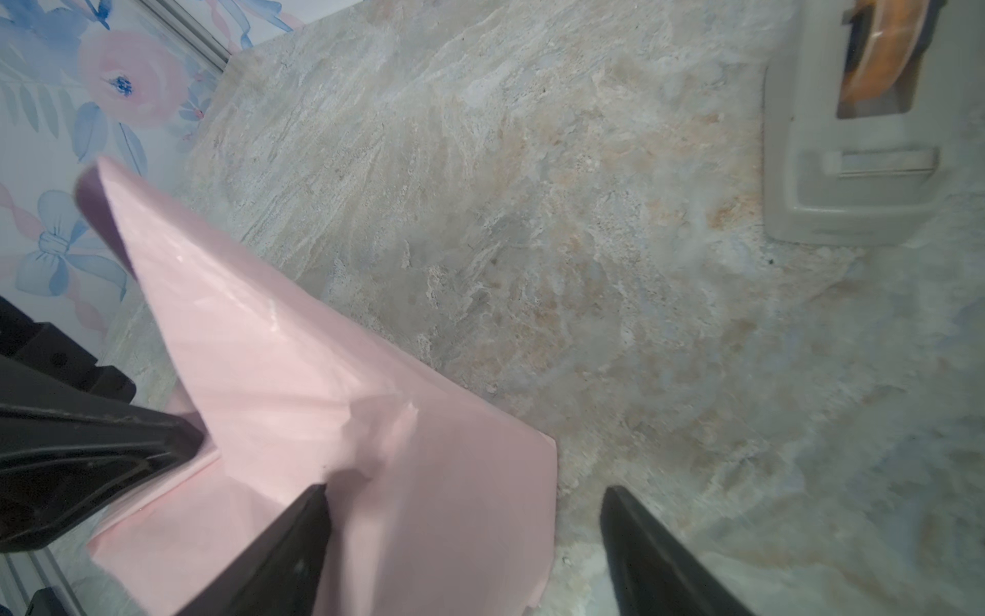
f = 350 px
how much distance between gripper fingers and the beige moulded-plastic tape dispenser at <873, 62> 8.8 inches
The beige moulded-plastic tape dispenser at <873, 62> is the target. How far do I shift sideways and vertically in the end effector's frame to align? right 6.6 inches / up 4.2 inches
